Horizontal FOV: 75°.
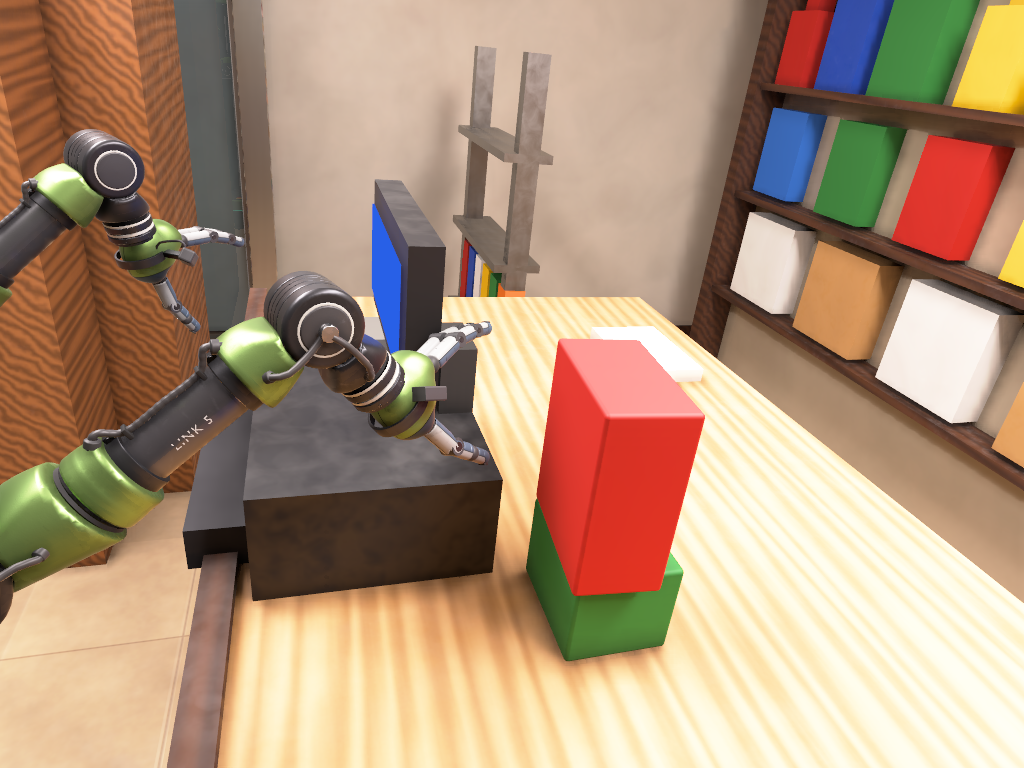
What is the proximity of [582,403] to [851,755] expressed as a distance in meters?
0.47

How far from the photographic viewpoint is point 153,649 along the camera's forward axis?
1893mm

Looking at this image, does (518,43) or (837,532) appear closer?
(837,532)

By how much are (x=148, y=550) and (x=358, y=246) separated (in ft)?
6.11

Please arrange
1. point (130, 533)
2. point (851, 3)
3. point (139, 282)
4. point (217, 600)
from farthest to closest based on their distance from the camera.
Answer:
point (851, 3), point (130, 533), point (139, 282), point (217, 600)

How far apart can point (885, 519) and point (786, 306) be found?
7.582 feet

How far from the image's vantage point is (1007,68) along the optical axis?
6.908ft

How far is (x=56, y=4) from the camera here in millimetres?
1782

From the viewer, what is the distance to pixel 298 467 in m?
0.81

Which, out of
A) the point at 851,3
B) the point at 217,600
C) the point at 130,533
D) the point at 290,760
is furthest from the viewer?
the point at 851,3

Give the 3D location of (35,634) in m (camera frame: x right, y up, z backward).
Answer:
(-1.343, -0.706, -1.898)

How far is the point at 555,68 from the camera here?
339.7 cm

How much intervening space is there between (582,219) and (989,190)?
198.2cm

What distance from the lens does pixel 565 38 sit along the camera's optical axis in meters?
3.35

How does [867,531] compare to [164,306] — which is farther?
[867,531]

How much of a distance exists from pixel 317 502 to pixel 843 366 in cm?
254.9

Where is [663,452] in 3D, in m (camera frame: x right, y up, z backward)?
(0.144, -0.065, -0.638)

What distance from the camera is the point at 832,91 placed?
9.054 feet

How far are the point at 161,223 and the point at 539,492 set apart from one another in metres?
0.64

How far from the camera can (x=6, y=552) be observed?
49.6 centimetres

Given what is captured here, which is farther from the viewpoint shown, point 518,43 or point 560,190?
point 560,190

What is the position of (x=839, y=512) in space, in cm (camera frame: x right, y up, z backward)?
(53.9, -21.1, -110.8)

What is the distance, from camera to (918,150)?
255.6cm
